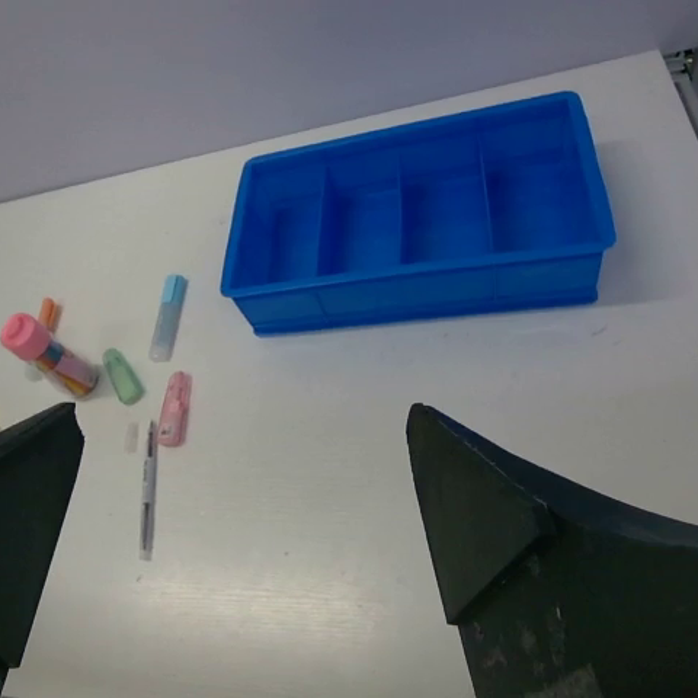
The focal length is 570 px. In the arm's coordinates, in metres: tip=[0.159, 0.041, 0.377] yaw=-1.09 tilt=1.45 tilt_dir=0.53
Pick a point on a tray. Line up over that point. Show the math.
Tray: at (426, 284)
Spot straight below the gripper: (430, 612)
Gap right in the image ≈ 0.043 m
Gap up in the image ≈ 0.263 m
Image right, in the arm's axes = (cos(yaw), sin(yaw)) = (cos(-1.09), sin(-1.09)) = (0.462, -0.887)
Image up, in the arm's axes = (-sin(yaw), cos(yaw)) = (0.887, 0.462)
Move = gap right × image right + gap up × image up = 0.043 × (0.462, -0.887) + 0.263 × (0.887, 0.462) = (0.253, 0.083) m
Goal = tip + move = (0.159, 0.041) + (0.253, 0.083) = (0.412, 0.124) m
Length of the move = √(0.253² + 0.083²) = 0.266 m
Lined up to begin with (within 0.02 m)? 0.266 ≥ 0.02, so no
